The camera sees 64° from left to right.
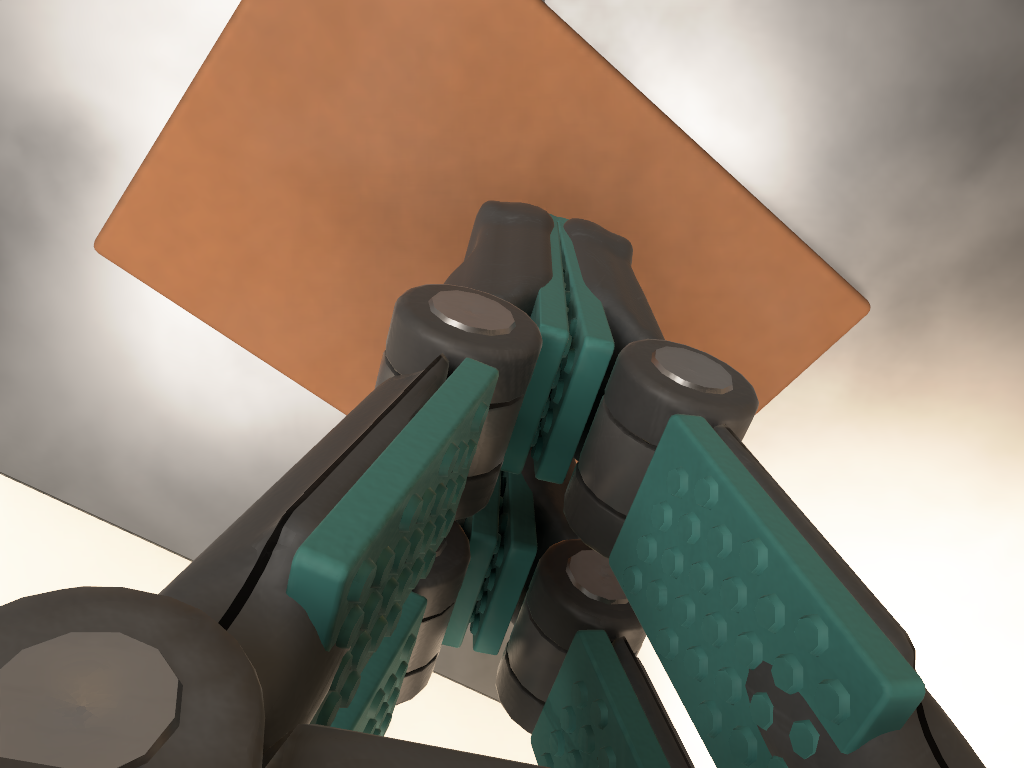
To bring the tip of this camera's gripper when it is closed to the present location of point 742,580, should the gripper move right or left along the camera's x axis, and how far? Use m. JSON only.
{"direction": "right", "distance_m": 0.019}

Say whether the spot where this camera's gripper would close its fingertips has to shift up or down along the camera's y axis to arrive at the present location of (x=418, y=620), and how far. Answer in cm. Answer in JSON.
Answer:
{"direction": "down", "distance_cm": 2.4}

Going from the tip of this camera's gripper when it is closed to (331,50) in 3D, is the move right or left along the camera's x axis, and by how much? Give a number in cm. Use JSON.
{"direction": "left", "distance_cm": 3.2}

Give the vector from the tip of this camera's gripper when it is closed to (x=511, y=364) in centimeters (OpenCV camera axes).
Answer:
(0.0, -0.4, -4.7)

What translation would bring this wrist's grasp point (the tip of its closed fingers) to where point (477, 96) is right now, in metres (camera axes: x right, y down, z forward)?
(-0.007, -0.053, 0.019)

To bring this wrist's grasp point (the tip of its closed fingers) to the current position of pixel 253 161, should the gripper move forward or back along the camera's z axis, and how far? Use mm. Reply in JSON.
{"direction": "forward", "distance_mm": 24}

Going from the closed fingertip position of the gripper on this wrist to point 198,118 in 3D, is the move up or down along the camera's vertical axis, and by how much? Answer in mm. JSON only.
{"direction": "up", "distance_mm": 50}

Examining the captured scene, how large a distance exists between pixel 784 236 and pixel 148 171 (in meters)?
0.122

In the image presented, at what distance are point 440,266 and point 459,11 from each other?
4.6cm

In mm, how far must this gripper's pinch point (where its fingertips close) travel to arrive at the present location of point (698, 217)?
57

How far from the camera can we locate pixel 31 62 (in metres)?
0.148

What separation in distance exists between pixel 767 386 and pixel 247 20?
12.3cm

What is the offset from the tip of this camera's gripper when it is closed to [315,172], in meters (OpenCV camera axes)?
(-0.037, -0.041, 0.025)

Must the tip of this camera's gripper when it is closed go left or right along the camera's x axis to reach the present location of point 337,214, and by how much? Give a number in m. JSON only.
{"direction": "left", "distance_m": 0.034}

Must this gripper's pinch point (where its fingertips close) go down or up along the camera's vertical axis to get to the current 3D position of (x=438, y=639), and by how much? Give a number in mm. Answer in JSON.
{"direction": "down", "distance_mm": 30}

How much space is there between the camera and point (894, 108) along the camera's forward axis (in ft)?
0.504

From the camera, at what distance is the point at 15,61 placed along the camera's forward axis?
0.487ft

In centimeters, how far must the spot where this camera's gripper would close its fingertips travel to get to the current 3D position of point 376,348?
5.2

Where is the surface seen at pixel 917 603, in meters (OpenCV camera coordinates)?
(0.104, 0.056, 0.212)

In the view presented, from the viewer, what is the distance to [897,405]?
18.4 cm
